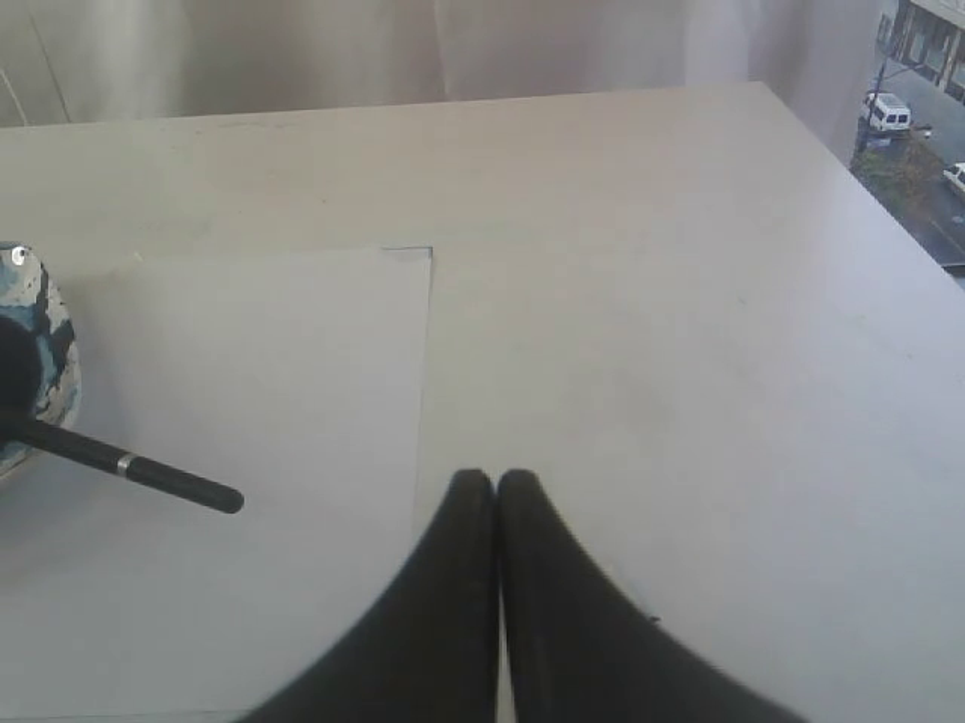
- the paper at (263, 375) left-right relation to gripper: Left.
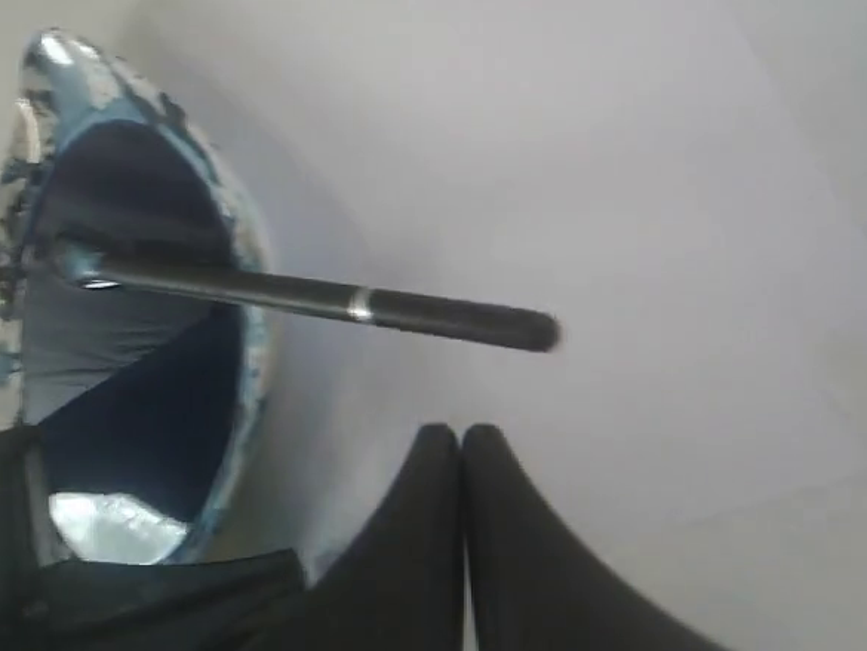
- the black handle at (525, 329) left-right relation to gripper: Right.
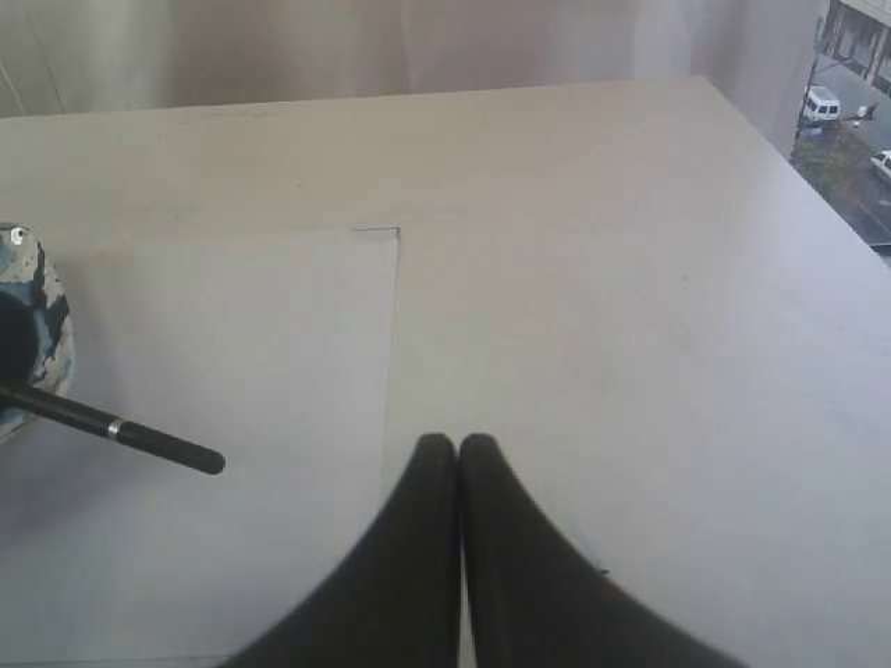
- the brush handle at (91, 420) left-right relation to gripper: Left.
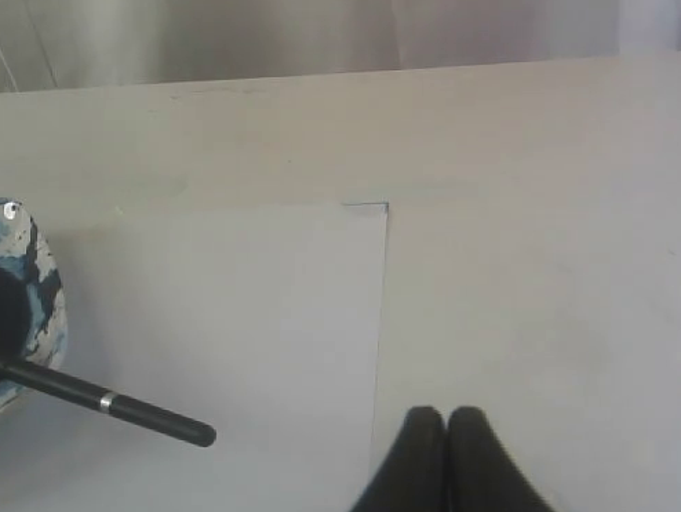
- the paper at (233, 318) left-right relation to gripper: Left.
